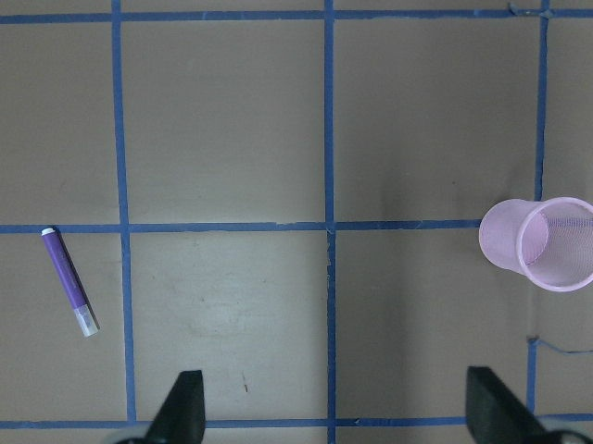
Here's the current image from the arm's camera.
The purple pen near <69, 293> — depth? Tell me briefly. I'd say 0.505 metres.
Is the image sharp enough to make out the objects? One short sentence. Yes, the image is reasonably sharp and evenly lit.
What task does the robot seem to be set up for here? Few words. Probably putting the pen in the cup
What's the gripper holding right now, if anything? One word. Nothing
